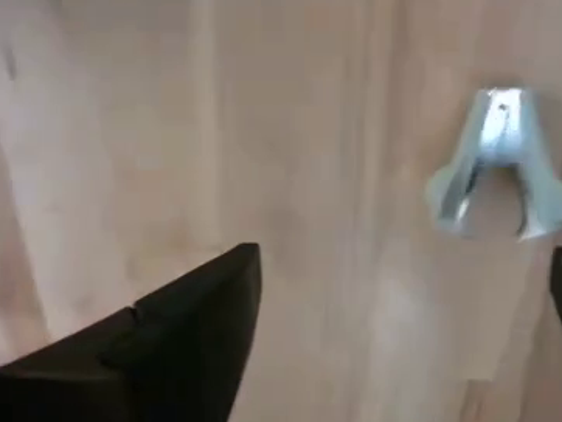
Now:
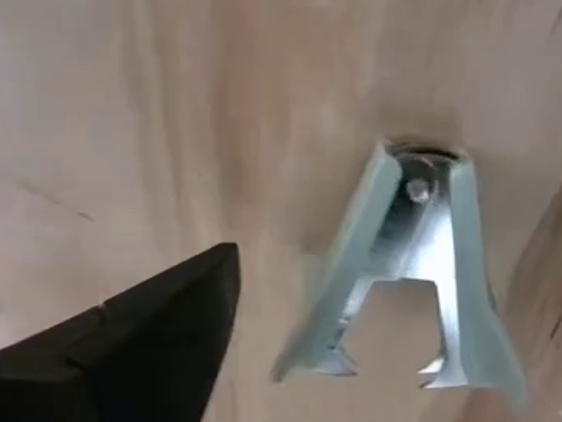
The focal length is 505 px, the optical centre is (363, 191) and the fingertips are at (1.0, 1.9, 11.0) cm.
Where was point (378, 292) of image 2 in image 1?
[483, 179]
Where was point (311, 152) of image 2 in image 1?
[438, 104]
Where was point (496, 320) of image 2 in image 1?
[559, 182]
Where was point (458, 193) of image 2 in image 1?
[524, 105]
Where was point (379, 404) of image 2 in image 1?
[479, 314]
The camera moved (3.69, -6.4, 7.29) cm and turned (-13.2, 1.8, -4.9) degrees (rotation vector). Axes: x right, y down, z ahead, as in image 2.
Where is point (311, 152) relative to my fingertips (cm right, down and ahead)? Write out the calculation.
Same point in image 1: (438, 104)
Lens distortion: small
With the camera's turn undone = (438, 104) rotated by (13.2, -1.8, 4.9) degrees = (439, -16)
Parallax in y = -16 - 152 = -168 px
Pixels from centre = -16 - 191 = -207 px
Depth = (focal length · move down - pixels from centre · move ahead) / parallax = (505 · (-6.4) - (-207) · 7.29) / (-168) = (-3232 - (-1509.03)) / (-168) = -1722.97 / (-168) = 10.3 cm
Right of the camera = (x - centre x) · depth / focal length = (311 - 363) · 10.3 / 505 = -1.1 cm
Down from the camera = (y - centre y) · depth / focal length = (152 - 191) · 10.3 / 505 = -0.8 cm
From the fingertips = (right, down, depth) - fingertips = (-1.1, -0.8, 10.3) - (1.0, 1.9, 11.0) = (-2.1, -2.7, -0.7) cm
If I closed now, would that point be between the fingertips? no
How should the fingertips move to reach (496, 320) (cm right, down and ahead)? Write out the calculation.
Same point in image 1: (559, 182)
Lens distortion: small
With the camera's turn undone = (559, 182) rotated by (13.2, -1.8, 4.9) degrees = (551, 81)
Parallax in y = 81 - 320 = -239 px
Pixels from centre = 81 - 191 = -110 px
Depth = (focal length · move down - pixels from centre · move ahead) / parallax = (505 · (-6.4) - (-110) · 7.29) / (-239) = (-3232 - (-801.9)) / (-239) = -2430.1 / (-239) = 10.2 cm
Right of the camera = (x - centre x) · depth / focal length = (496 - 363) · 10.2 / 505 = 2.7 cm
Down from the camera = (y - centre y) · depth / focal length = (320 - 191) · 10.2 / 505 = 2.6 cm
From the fingertips = (right, down, depth) - fingertips = (2.7, 2.6, 10.2) - (1.0, 1.9, 11.0) = (1.7, 0.7, -0.8) cm
If I closed now, would that point be between the fingertips? yes
